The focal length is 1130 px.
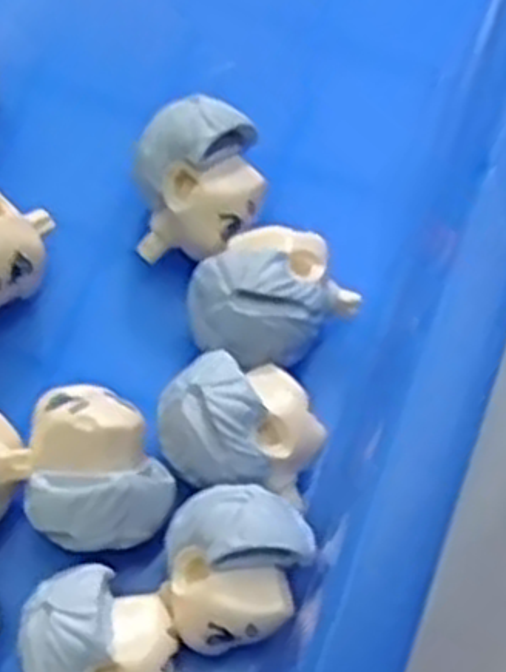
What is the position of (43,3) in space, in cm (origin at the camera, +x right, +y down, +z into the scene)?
(-4.3, -6.8, 24.0)

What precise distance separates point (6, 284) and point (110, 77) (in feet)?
0.185

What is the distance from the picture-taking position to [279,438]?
0.188 m

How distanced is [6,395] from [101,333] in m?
0.022

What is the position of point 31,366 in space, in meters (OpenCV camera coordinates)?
(-0.041, 0.006, 0.210)

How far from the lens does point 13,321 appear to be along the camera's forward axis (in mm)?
213

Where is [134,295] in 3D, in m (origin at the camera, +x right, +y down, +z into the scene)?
(-0.023, -0.008, 0.219)

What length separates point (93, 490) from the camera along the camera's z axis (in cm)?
17.7

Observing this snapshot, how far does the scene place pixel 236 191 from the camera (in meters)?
0.208

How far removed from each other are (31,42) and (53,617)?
0.124 meters

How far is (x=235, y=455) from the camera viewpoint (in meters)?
0.182

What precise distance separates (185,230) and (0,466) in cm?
5.6

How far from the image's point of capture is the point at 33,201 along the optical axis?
0.738 ft

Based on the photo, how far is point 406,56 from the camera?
23.9cm

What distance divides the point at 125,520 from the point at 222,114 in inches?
2.97

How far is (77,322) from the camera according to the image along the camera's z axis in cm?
21.5

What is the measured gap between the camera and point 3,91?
0.232 metres
